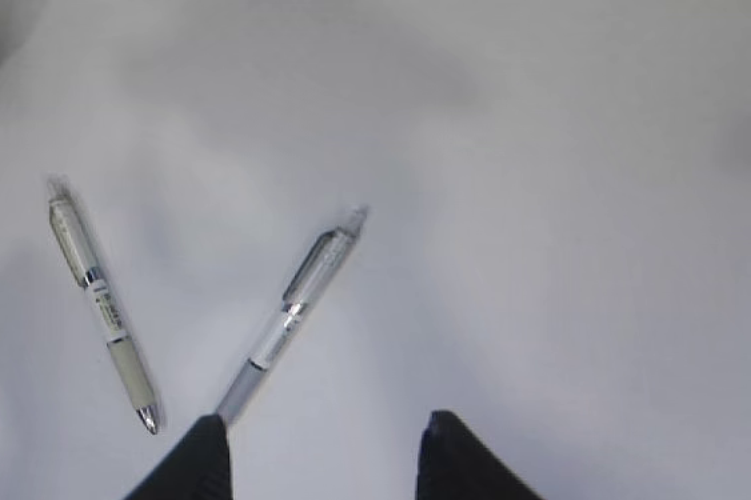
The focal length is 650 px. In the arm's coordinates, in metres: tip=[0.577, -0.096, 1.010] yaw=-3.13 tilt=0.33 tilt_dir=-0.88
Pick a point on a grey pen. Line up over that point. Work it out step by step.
Grey pen: at (67, 226)
Going straight down, the gripper lands at: (400, 271)
Offset right in the picture ≈ -0.179 m
Offset up in the picture ≈ 0.021 m
Picture right, in the arm's axes = (cos(yaw), sin(yaw)) = (cos(-3.13), sin(-3.13)) = (-1.000, -0.012)
Picture up, in the arm's axes = (-sin(yaw), cos(yaw)) = (0.012, -1.000)
Move = offset right · picture right + offset up · picture up = -0.179 · (-1.000, -0.012) + 0.021 · (0.012, -1.000) = (0.179, -0.019) m
Target = tip + move = (0.577, -0.096) + (0.179, -0.019) = (0.756, -0.115) m
Length of the move = √(0.179² + (-0.019)²) = 0.180 m
Lined up to begin with (within 0.02 m)? 0.180 ≥ 0.02, so no
